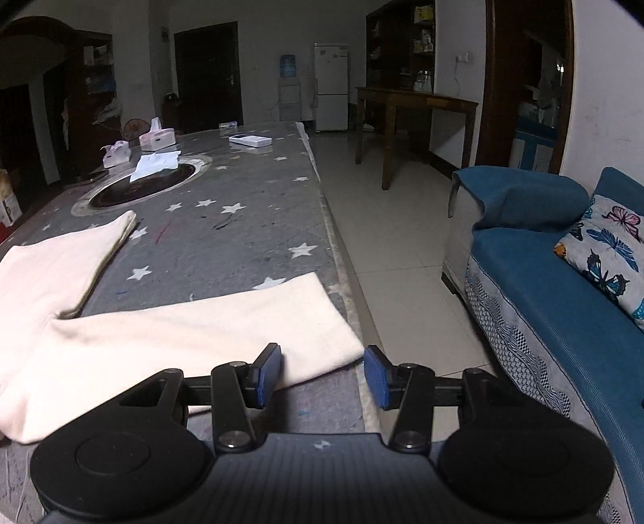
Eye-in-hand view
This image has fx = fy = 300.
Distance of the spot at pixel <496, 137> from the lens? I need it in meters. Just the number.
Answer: 1.86
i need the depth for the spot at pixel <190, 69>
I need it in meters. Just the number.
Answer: 3.60
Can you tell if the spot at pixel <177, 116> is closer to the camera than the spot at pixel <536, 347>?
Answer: nope
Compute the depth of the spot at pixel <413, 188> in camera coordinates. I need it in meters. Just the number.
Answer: 2.28
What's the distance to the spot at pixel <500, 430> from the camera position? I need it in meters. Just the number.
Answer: 0.05
